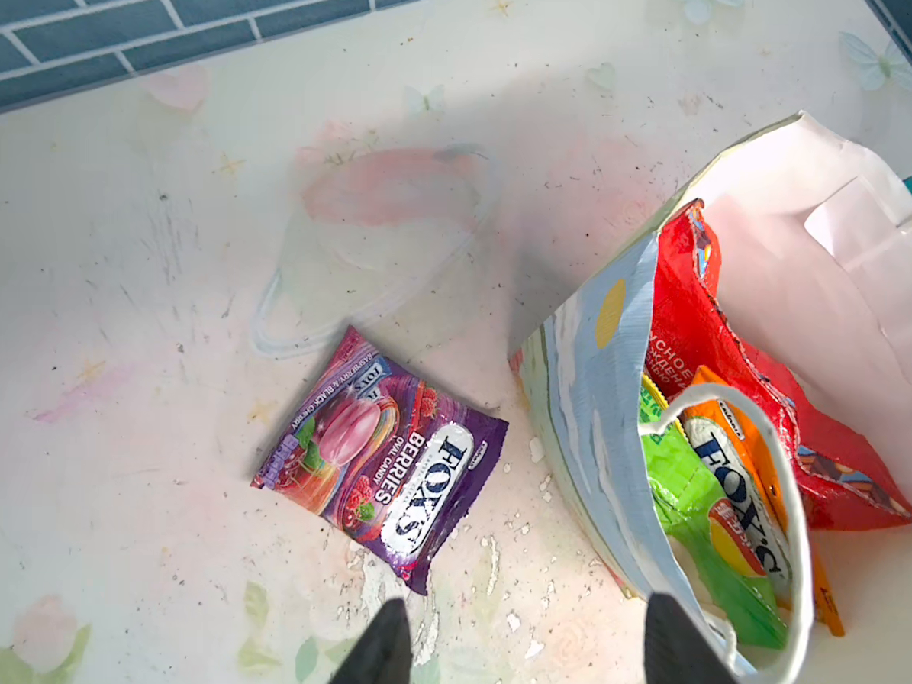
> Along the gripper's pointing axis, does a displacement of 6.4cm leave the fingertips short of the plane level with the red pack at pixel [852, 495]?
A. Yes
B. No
A.
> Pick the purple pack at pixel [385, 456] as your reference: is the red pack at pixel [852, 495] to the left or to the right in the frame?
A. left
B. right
B.
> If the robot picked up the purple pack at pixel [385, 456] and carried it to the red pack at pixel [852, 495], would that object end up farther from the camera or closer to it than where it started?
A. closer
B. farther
A.
